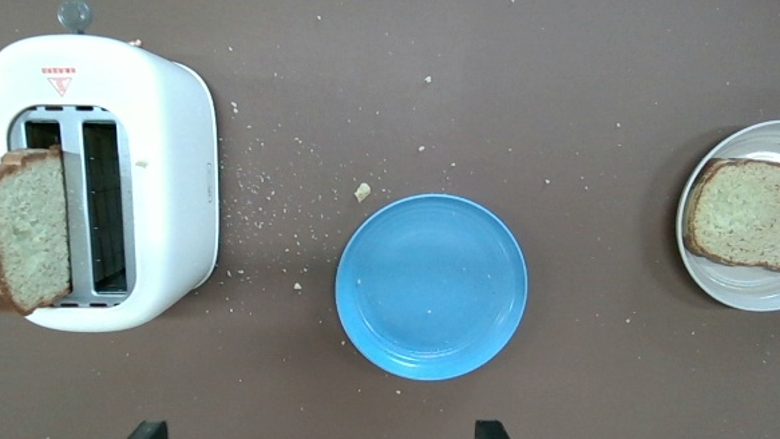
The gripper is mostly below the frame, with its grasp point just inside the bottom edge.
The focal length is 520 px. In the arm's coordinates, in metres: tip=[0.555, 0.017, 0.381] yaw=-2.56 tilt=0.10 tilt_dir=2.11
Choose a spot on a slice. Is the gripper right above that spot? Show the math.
Slice: pixel (14, 213)
Spot straight below the gripper: (347, 226)
Error right in the picture ~ -0.206 m
Error up in the picture ~ 0.049 m
Picture right, in the arm's axes = (cos(yaw), sin(yaw)) = (cos(-2.56), sin(-2.56)) = (-0.836, -0.549)
Picture up, in the arm's axes = (-sin(yaw), cos(yaw)) = (0.549, -0.836)
Move = error right * picture right + error up * picture up = -0.206 * (-0.836, -0.549) + 0.049 * (0.549, -0.836) = (0.199, 0.072) m
Goal = tip + move = (0.555, 0.017) + (0.199, 0.072) = (0.754, 0.089) m
Length of the move = sqrt(0.199**2 + 0.072**2) = 0.212 m
Lined up (within 0.02 m)? 0.212 >= 0.02, so no
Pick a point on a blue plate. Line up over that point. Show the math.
Blue plate: pixel (430, 293)
Spot straight below the gripper: (347, 226)
Error right in the picture ~ 0.086 m
Error up in the picture ~ -0.073 m
Picture right, in the arm's axes = (cos(yaw), sin(yaw)) = (cos(-2.56), sin(-2.56)) = (-0.836, -0.549)
Picture up, in the arm's axes = (-sin(yaw), cos(yaw)) = (0.549, -0.836)
Move = error right * picture right + error up * picture up = 0.086 * (-0.836, -0.549) + (-0.073) * (0.549, -0.836) = (-0.112, 0.014) m
Goal = tip + move = (0.555, 0.017) + (-0.112, 0.014) = (0.443, 0.031) m
Length of the move = sqrt((-0.112)**2 + 0.014**2) = 0.113 m
Lined up before moving (within 0.02 m)? 0.113 >= 0.02, so no
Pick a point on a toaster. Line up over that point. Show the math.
Toaster: pixel (127, 113)
Spot straight below the gripper: (347, 226)
Error right in the picture ~ -0.151 m
Error up in the picture ~ 0.112 m
Picture right, in the arm's axes = (cos(yaw), sin(yaw)) = (cos(-2.56), sin(-2.56)) = (-0.836, -0.549)
Picture up, in the arm's axes = (-sin(yaw), cos(yaw)) = (0.549, -0.836)
Move = error right * picture right + error up * picture up = -0.151 * (-0.836, -0.549) + 0.112 * (0.549, -0.836) = (0.188, -0.011) m
Goal = tip + move = (0.555, 0.017) + (0.188, -0.011) = (0.743, 0.006) m
Length of the move = sqrt(0.188**2 + (-0.011)**2) = 0.188 m
Lined up before moving (within 0.02 m)? 0.188 >= 0.02, so no
